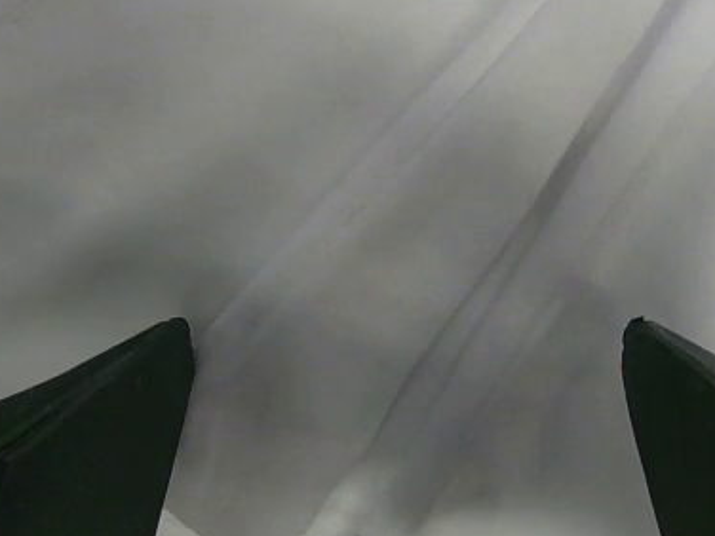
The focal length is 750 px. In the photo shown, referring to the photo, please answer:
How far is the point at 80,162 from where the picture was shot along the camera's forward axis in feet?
0.481

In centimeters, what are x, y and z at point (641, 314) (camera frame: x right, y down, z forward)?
(6.1, 1.0, 15.5)

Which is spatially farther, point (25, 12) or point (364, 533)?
point (364, 533)

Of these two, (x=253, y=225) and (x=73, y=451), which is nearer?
(x=73, y=451)

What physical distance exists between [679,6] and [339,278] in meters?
0.083

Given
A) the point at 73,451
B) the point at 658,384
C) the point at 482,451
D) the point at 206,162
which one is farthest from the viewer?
the point at 482,451

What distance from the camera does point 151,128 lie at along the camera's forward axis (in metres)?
0.143

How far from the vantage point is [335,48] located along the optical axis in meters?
0.136

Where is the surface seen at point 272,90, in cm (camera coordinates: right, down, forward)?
(-1.6, -3.3, 14.0)

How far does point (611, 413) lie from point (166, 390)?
3.78 inches

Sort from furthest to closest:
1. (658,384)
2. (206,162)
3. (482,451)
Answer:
1. (482,451)
2. (206,162)
3. (658,384)

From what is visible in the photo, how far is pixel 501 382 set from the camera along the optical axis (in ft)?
0.530

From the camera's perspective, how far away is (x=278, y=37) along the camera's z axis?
0.136 metres

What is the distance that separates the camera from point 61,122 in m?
0.144

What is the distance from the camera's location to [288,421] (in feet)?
0.535

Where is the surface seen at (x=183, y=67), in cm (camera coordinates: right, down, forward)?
(-3.2, -3.7, 13.9)

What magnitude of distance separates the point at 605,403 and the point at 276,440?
7.3cm

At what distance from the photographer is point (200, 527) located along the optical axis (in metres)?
0.178

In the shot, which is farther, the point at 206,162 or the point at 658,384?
the point at 206,162

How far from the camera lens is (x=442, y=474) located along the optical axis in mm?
170

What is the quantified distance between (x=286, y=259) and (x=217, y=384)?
3.2 cm

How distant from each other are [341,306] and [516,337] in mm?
38

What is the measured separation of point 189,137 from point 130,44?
0.064 ft
